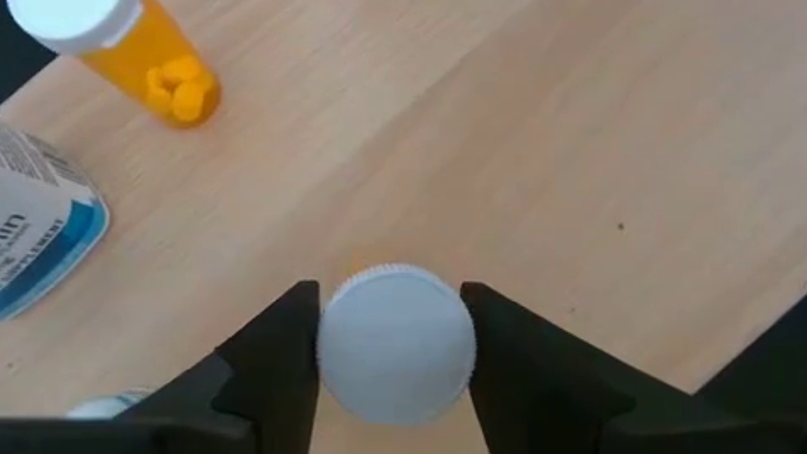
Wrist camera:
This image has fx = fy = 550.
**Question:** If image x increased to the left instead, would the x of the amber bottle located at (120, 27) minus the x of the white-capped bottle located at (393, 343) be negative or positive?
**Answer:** Positive.

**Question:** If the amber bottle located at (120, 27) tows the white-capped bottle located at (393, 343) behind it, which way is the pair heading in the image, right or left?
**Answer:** Left.

